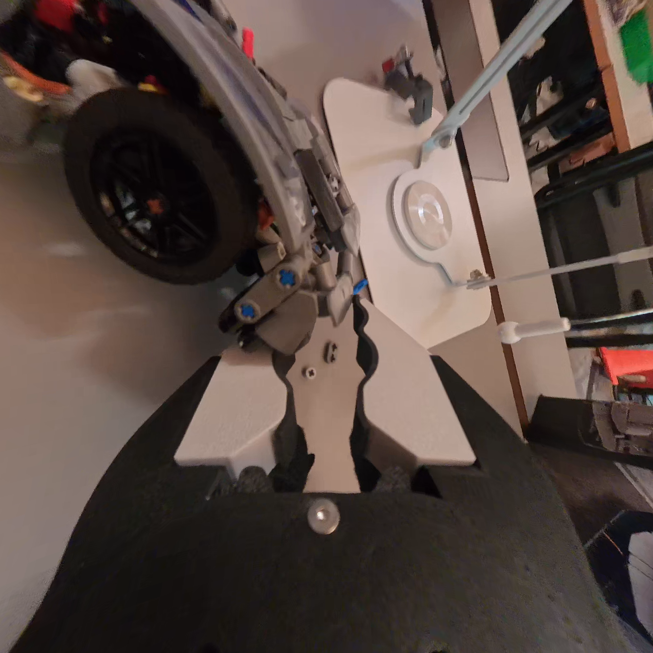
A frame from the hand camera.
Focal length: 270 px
What's farther from the viewpoint: point <52, 406> or point <149, 227>?

point <52, 406>

Of point <636, 511> and point <110, 324>, which sits deeper in the scene?

point <636, 511>

How far is point <580, 444> from point <149, 227>?

394 millimeters

Farther one, point <136, 30> or point <580, 444>?

point <580, 444>

